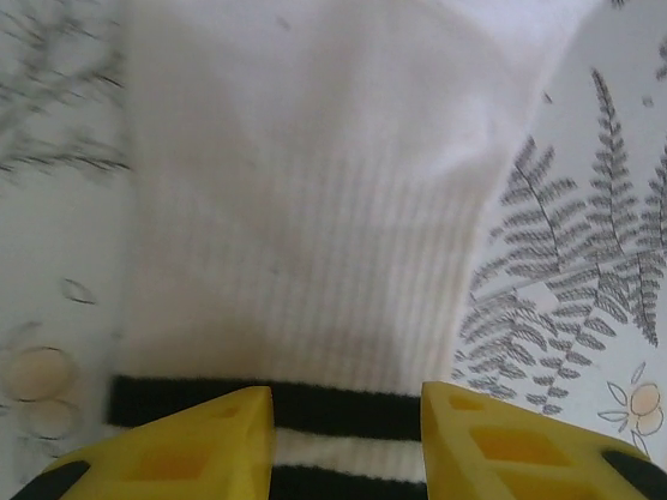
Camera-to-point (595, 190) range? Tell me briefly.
Around 11.7 centimetres.
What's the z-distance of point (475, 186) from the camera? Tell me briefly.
Maybe 10.5 centimetres.
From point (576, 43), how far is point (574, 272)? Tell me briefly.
About 5.6 centimetres.
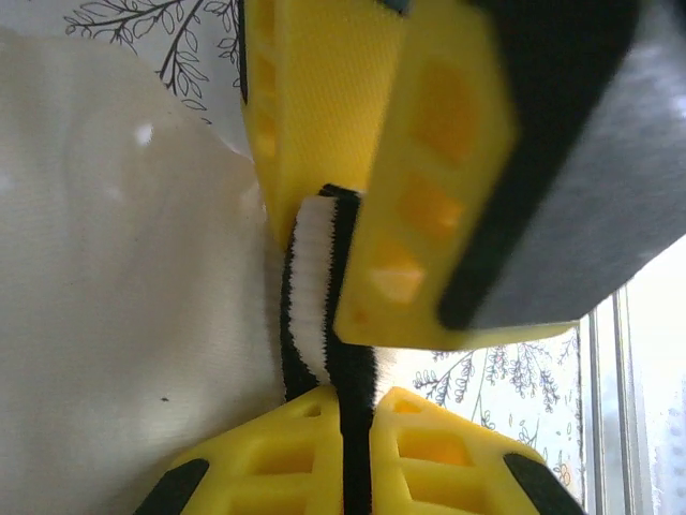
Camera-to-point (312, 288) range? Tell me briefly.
Around 8.4 centimetres.
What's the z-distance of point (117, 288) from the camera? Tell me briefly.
Maybe 8.7 centimetres.
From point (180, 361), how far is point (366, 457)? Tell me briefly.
About 4.6 centimetres.
